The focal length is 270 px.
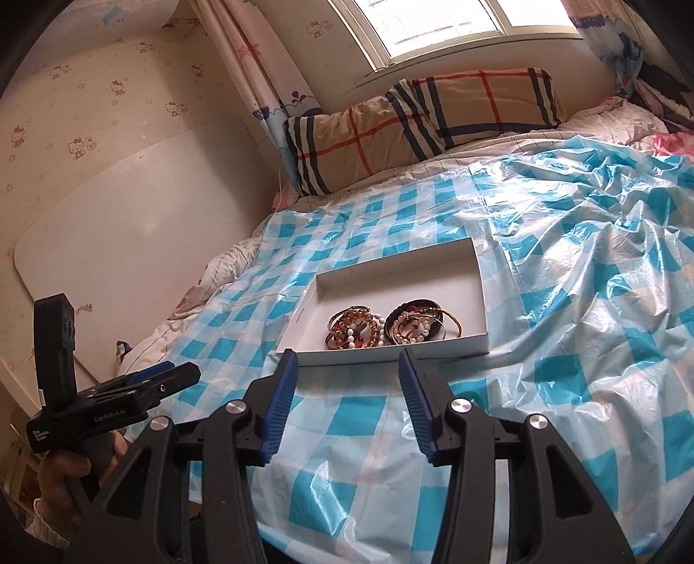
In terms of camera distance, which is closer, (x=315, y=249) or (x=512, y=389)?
(x=512, y=389)

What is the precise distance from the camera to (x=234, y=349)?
0.485 metres

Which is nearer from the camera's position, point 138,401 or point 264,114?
point 138,401

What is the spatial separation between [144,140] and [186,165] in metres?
0.247

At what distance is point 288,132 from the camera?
103.2 centimetres

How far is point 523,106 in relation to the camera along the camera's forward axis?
0.654 m

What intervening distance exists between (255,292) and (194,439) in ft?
2.025

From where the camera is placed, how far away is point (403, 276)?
0.430m

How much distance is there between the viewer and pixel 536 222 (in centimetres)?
33.8

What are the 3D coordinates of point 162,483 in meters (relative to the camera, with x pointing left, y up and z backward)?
(0.047, -0.048, -0.041)

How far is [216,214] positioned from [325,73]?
84.0cm

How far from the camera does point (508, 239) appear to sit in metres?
0.352

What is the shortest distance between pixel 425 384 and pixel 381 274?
36.8 cm

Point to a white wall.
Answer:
(130, 208)

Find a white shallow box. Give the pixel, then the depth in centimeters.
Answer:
(404, 278), 42.5 centimeters

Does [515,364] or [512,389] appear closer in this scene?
[512,389]

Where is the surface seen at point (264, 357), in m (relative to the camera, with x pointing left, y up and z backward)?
(0.148, -0.117, -0.446)

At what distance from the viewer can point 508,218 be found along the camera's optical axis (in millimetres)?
398

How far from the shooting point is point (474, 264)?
0.366 metres
